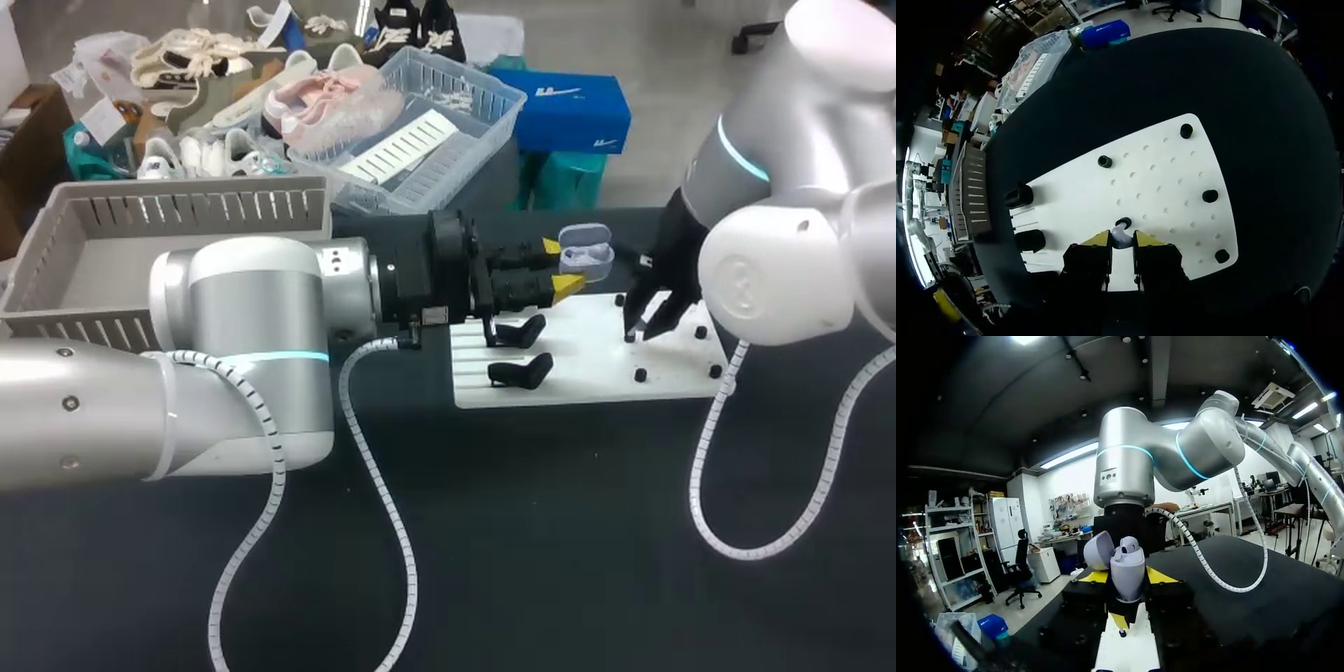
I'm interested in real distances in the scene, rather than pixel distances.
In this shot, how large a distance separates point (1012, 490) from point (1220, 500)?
16.639 ft

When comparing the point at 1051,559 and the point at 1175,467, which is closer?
the point at 1175,467

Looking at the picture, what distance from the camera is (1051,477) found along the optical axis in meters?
3.472

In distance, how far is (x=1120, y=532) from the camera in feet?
0.633

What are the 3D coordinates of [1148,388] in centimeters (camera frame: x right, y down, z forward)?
(35.6, -245.3, 215.9)

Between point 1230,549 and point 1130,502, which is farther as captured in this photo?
point 1230,549

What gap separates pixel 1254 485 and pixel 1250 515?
907 mm

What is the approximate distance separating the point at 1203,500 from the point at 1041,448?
406.6cm

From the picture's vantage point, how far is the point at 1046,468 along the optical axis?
3.359m

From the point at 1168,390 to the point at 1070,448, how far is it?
2567 mm

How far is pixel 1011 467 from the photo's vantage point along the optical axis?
2856mm

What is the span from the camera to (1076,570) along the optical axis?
7.343 feet

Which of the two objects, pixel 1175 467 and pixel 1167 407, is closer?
pixel 1175 467

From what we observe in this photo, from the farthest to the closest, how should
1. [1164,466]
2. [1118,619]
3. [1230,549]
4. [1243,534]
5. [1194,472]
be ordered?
[1243,534] > [1230,549] > [1164,466] > [1194,472] > [1118,619]

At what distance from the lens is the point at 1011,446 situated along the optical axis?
2581 millimetres

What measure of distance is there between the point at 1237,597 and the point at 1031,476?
14.398 ft

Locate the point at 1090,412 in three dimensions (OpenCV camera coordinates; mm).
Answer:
(-885, -2212, 2625)

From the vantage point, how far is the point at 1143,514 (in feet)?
0.690

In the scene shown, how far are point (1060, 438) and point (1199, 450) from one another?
147.19 inches

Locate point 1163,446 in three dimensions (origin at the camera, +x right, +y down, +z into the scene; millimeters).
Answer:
(53, -105, 215)

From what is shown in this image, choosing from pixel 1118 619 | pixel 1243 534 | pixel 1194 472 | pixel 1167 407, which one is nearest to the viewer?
pixel 1118 619

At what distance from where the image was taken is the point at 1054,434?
293.0 cm

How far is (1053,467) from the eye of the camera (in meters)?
3.448
